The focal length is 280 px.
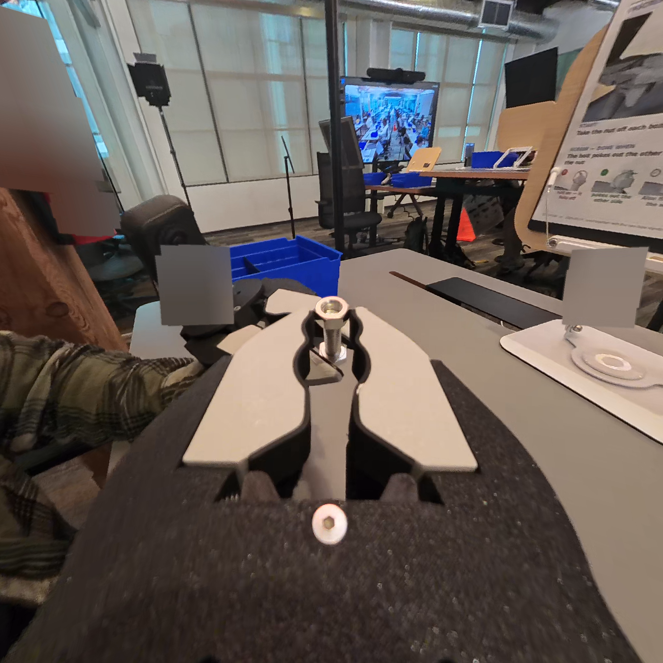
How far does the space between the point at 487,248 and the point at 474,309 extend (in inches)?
131.05

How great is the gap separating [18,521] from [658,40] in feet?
2.47

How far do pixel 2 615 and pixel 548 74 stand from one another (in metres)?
2.61

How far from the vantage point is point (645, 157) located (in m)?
0.28

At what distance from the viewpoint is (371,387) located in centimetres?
8.3

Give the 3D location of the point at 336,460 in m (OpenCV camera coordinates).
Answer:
(0.005, 0.131, 0.284)

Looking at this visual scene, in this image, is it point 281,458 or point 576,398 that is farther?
point 576,398

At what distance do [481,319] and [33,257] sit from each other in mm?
841

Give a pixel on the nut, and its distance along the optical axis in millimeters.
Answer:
[332,309], 145 millimeters

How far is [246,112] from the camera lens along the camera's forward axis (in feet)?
14.09

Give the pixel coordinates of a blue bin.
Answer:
(287, 263)

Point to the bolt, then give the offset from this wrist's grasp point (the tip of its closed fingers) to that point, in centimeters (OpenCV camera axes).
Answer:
(332, 337), offset (0.0, 1.2, 0.7)

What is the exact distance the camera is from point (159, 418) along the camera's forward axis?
0.238ft

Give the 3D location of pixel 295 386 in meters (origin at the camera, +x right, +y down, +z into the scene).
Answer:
(-0.011, 0.016, 0.083)

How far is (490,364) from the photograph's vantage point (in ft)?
1.30

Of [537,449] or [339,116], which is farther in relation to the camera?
[339,116]

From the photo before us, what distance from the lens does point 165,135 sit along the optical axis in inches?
152.37

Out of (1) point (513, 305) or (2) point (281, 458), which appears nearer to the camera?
(2) point (281, 458)

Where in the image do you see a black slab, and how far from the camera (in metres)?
(484, 299), 0.565 metres

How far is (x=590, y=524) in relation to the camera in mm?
225

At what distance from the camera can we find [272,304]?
0.21m
